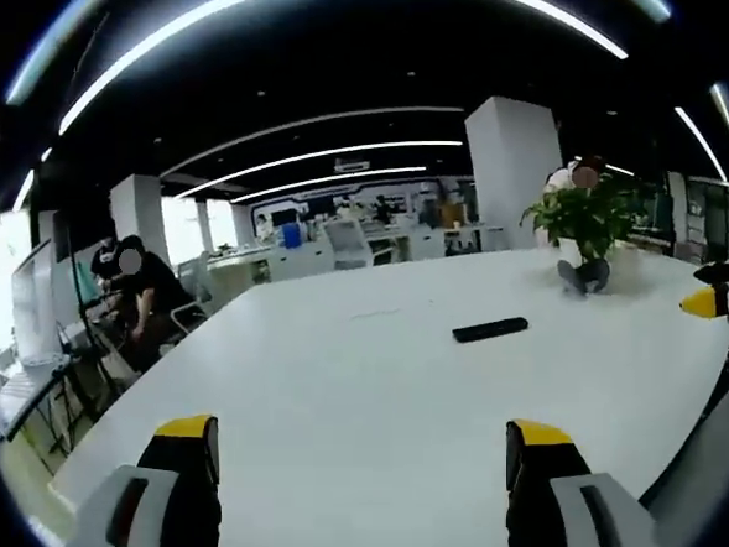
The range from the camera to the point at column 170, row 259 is 130 in.
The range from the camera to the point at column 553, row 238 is 26 in.
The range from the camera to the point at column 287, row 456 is 9 in.
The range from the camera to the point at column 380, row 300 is 28 in.
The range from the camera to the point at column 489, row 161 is 109 in.
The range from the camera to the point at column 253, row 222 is 189 in.
